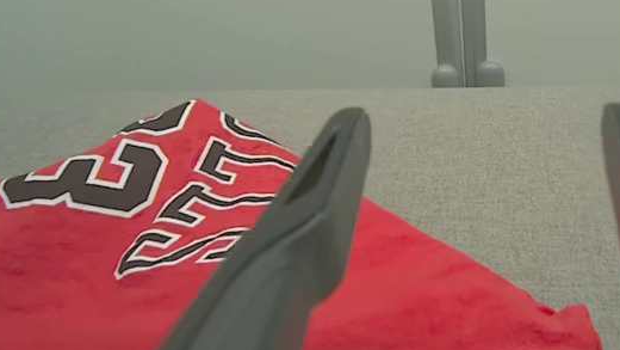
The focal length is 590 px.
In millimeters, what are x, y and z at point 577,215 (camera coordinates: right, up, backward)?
(146, -25, -309)

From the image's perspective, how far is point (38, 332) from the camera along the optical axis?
0.976ft

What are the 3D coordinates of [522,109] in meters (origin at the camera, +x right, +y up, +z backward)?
(0.157, 0.046, -0.419)

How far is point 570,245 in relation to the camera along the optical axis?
293 mm

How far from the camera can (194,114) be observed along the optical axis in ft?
1.153

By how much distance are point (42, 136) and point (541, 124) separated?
0.378m

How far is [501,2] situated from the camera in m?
0.687

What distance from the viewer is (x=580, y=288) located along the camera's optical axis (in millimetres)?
271

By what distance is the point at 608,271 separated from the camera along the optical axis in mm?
275

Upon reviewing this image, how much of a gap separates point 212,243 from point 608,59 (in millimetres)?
603

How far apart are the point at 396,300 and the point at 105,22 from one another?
71.7 cm

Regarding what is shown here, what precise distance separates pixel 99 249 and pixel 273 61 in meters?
0.538

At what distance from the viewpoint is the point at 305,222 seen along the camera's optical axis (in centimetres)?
8.7

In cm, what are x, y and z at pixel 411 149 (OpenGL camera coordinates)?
(6.7, 1.5, -39.1)

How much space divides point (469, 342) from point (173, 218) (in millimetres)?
153

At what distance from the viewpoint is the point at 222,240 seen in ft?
0.947

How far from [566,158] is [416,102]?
0.136 metres

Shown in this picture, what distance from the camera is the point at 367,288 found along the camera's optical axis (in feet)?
0.828
